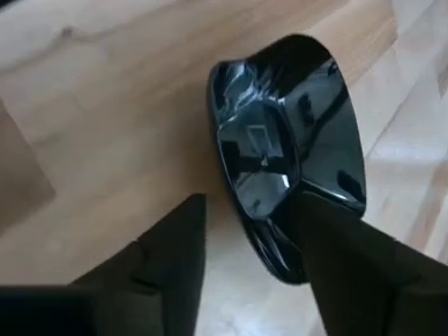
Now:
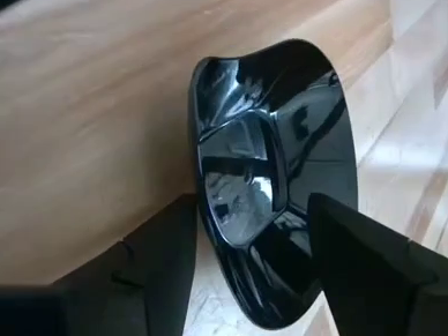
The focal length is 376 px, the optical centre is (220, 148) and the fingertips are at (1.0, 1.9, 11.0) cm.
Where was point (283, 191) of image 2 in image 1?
[296, 168]
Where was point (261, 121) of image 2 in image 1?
[271, 109]
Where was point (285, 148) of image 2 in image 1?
[295, 131]
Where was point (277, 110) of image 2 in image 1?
[284, 97]
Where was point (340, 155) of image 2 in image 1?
[345, 139]
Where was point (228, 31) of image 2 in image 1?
[250, 36]
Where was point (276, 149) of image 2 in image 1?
[287, 131]
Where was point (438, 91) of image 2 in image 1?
[442, 84]
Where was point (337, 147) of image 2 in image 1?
[342, 132]
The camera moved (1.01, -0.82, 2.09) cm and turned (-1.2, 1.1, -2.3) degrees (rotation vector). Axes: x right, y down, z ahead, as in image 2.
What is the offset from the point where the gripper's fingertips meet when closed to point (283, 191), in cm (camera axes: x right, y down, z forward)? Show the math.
In image 1: (296, 168)
Lens distortion: small
Corrected for the turn = (296, 168) rotated by (1.2, -1.1, 2.3) degrees = (288, 163)
Disparity in y = 163 − 191 = -28 px
Pixels from centre = 163 − 148 = 15 px
Depth = (focal length × move down − pixels from centre × move ahead) / disparity = (376 × (-0.82) − 15 × 2.09) / (-28) = (-308.32 − 31.35) / (-28) = -339.67 / (-28) = 12.1 cm
Right of the camera = (x − centre x) × depth / focal length = (283 − 220) × 12.1 / 376 = 2.0 cm
Down from the camera = (y − centre y) × depth / focal length = (191 − 148) × 12.1 / 376 = 1.4 cm
Offset = (right, down, depth) − fingertips = (2.0, 1.4, 12.1) − (1.0, 1.9, 11.0) = (1.0, -0.5, 1.1) cm
Between the fingers? maybe
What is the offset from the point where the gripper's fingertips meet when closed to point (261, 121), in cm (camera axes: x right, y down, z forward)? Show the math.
In image 1: (271, 109)
Lens distortion: small
Corrected for the turn = (271, 109) rotated by (1.2, -1.1, 2.3) degrees = (265, 103)
Disparity in y = 103 − 121 = -18 px
Pixels from centre = 103 − 148 = -45 px
Depth = (focal length × move down − pixels from centre × move ahead) / disparity = (376 × (-0.82) − (-45) × 2.09) / (-18) = (-308.32 − (-94.05)) / (-18) = -214.27 / (-18) = 11.9 cm
Right of the camera = (x − centre x) × depth / focal length = (261 − 220) × 11.9 / 376 = 1.3 cm
Down from the camera = (y − centre y) × depth / focal length = (121 − 148) × 11.9 / 376 = -0.9 cm
Offset = (right, down, depth) − fingertips = (1.3, -0.9, 11.9) − (1.0, 1.9, 11.0) = (0.3, -2.8, 0.9) cm
Between the fingers? no
